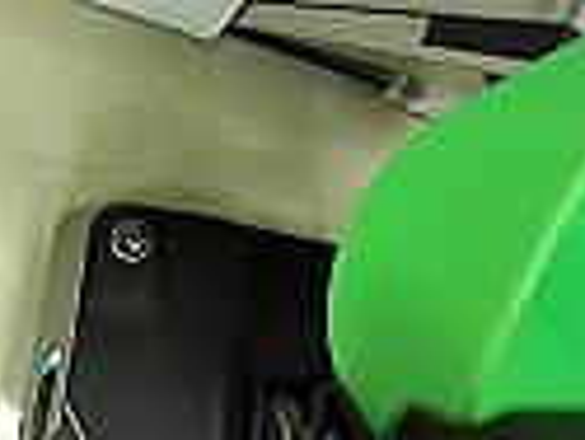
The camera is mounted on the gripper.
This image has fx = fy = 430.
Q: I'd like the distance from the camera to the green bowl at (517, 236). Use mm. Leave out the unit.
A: 90
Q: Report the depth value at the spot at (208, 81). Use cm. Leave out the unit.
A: 99.6
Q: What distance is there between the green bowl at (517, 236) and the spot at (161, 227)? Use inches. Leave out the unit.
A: 21.0
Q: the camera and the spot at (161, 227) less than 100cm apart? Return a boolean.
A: true
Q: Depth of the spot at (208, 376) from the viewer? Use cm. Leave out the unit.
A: 54.7
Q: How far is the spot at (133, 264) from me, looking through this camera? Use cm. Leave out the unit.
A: 53.6
